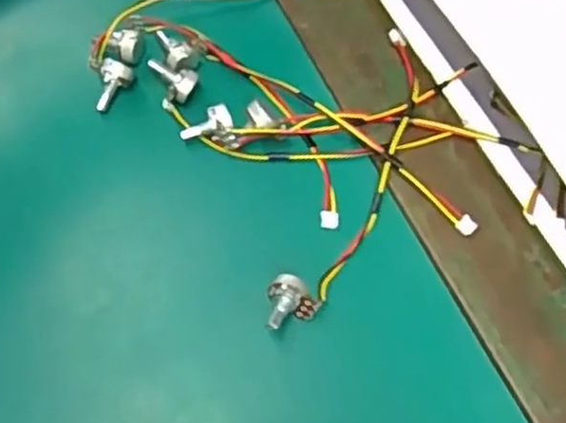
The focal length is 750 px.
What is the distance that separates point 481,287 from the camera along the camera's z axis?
333 mm

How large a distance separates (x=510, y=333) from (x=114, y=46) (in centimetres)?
22.5

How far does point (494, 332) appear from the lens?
1.070 ft

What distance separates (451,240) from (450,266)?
1.2 cm

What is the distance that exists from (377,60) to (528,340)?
15.1 centimetres

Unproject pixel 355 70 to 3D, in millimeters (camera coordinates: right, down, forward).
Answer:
(36, -70, 373)

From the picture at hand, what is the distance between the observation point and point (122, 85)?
36.0 centimetres

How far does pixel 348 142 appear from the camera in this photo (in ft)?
1.17

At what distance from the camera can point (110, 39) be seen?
0.36m

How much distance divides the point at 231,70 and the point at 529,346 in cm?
18.7

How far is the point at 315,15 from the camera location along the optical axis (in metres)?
0.39

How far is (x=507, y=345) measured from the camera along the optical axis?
1.062ft

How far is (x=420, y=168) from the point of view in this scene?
0.35m

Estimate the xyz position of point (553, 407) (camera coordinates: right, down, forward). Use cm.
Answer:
(11.1, 8.1, 31.4)

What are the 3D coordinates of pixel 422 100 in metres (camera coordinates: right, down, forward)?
(0.067, -0.054, 0.362)

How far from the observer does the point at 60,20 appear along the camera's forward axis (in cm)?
38.1

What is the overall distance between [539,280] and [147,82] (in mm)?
207

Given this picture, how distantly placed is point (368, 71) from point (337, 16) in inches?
1.45
